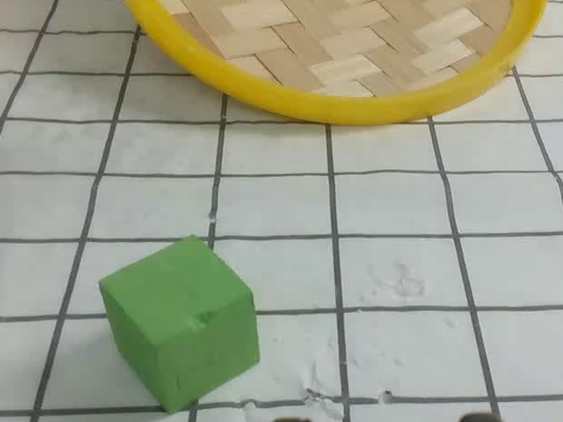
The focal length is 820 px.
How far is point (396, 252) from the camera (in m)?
0.31
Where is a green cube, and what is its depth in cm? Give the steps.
Pixel: (178, 300)
Edges: (146, 257), (222, 383)
Apparent span = √((222 - 146)² + (383 - 257)²) = 147 px
True span ≈ 4.6 cm
Distance = focal length × true span / apparent span = 820 × 4.6 / 147 = 25.7 cm
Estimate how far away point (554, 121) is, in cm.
38.2
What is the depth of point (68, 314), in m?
0.28
